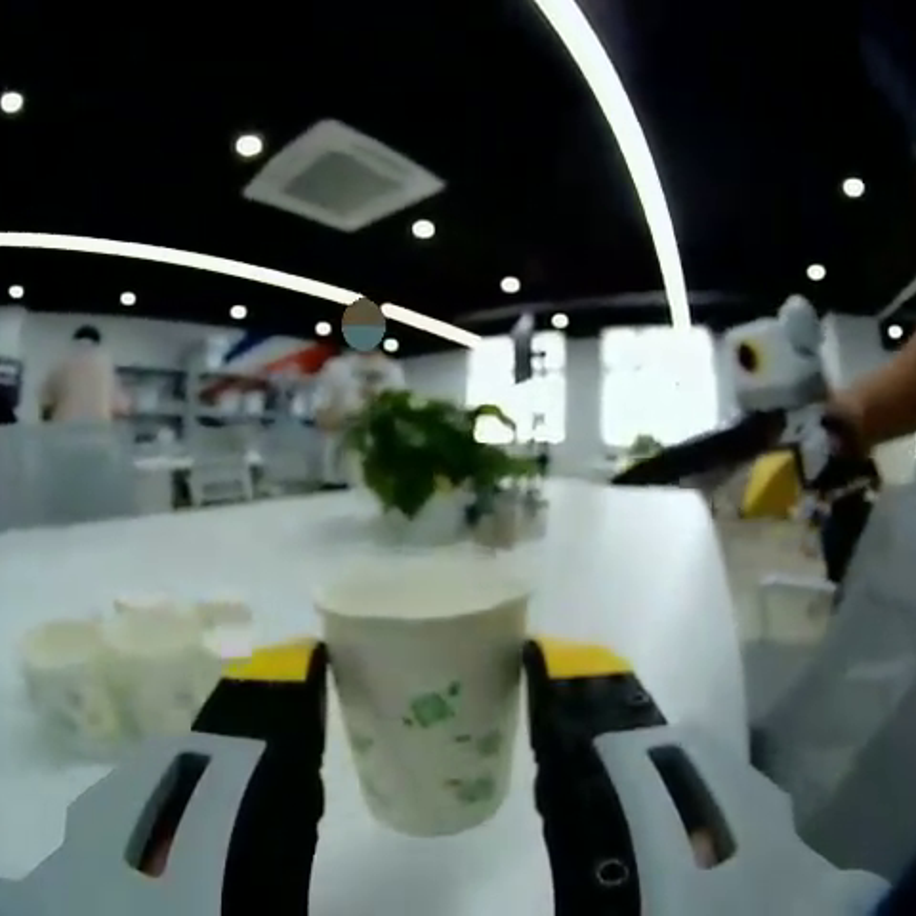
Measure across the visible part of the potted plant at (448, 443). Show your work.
Real size: about 29.2 cm
Opposite edges: (376, 496), (499, 408)
Size in the image = sqrt((499 - 376)^2 + (496 - 408)^2) = 151 px
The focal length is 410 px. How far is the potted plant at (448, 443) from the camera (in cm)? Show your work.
Distance from the camera = focal length * real size / size in the image = 410 * 29.2 / 151 = 79.3 cm
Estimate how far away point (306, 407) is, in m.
5.22
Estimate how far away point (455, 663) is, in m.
0.09
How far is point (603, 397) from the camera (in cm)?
511.8
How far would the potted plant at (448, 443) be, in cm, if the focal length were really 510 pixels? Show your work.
Distance from the camera = focal length * real size / size in the image = 510 * 29.2 / 151 = 98.6 cm
